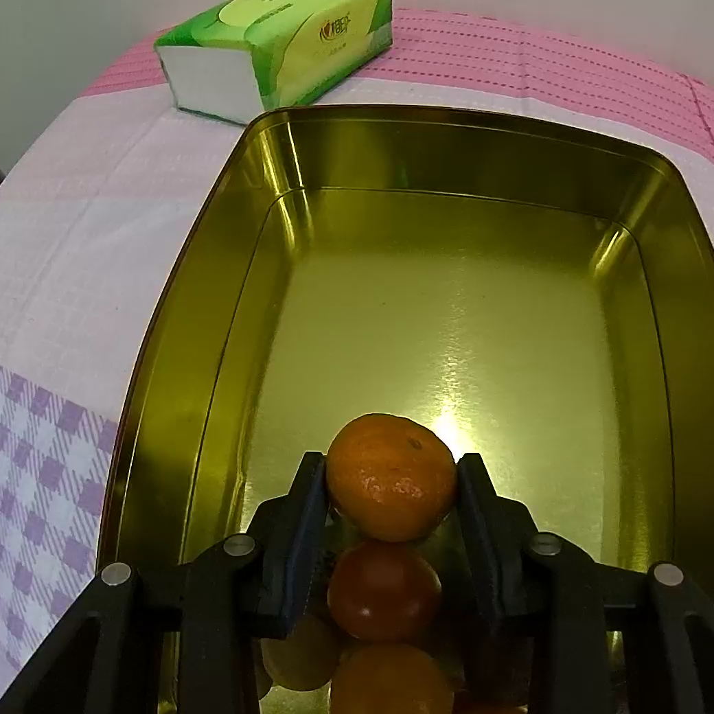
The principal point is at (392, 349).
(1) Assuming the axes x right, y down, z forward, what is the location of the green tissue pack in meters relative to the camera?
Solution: (-0.059, -0.163, 0.171)
